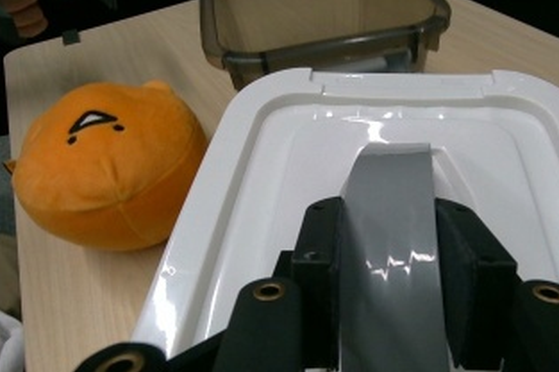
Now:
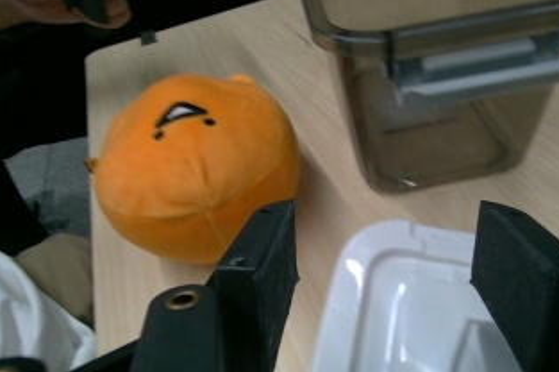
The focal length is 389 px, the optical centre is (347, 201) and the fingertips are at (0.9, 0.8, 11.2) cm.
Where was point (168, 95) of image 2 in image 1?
[80, 104]
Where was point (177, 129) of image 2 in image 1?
[89, 135]
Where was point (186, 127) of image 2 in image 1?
[97, 133]
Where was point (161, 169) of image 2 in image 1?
[74, 169]
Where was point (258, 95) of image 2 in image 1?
[167, 102]
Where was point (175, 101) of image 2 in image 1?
[87, 109]
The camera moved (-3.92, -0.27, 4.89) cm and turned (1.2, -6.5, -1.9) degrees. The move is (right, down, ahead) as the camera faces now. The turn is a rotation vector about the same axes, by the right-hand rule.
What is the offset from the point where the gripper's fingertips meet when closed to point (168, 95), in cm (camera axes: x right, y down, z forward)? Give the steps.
Same point in image 1: (80, 104)
Lens distortion: small
Without the rotation = (80, 104) rotated by (-1.2, 6.5, 1.9) degrees = (144, 111)
Parallax in x = 144 - 168 = -24 px
Pixels from centre = 144 - 347 = -203 px
Depth = (focal length * move right - pixels from centre * move ahead) / parallax = (389 * (-3.92) - (-203) * 4.89) / (-24) = (-1524.88 - (-992.67)) / (-24) = -532.21 / (-24) = 22.2 cm
Right of the camera = (x - centre x) * depth / focal length = (168 - 347) * 22.2 / 389 = -10.2 cm
Down from the camera = (y - centre y) * depth / focal length = (95 - 201) * 22.2 / 389 = -6.0 cm
From the fingertips = (right, down, depth) - fingertips = (-10.2, -6.0, 22.2) - (0.9, 0.8, 11.2) = (-11.1, -6.8, 11.0) cm
Would the fingertips close on that exact spot? no
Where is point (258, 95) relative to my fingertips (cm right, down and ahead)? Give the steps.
Same point in image 1: (167, 102)
Lens distortion: small
Without the rotation = (167, 102) rotated by (-1.2, 6.5, 1.9) degrees = (222, 110)
Parallax in x = 222 - 258 = -36 px
Pixels from centre = 222 - 347 = -125 px
Depth = (focal length * move right - pixels from centre * move ahead) / parallax = (389 * (-3.92) - (-125) * 4.89) / (-36) = (-1524.88 - (-611.25)) / (-36) = -913.63 / (-36) = 25.4 cm
Right of the camera = (x - centre x) * depth / focal length = (258 - 347) * 25.4 / 389 = -5.8 cm
Down from the camera = (y - centre y) * depth / focal length = (95 - 201) * 25.4 / 389 = -6.9 cm
From the fingertips = (right, down, depth) - fingertips = (-5.8, -6.9, 25.4) - (0.9, 0.8, 11.2) = (-6.7, -7.7, 14.2) cm
Would the fingertips close on that exact spot? no
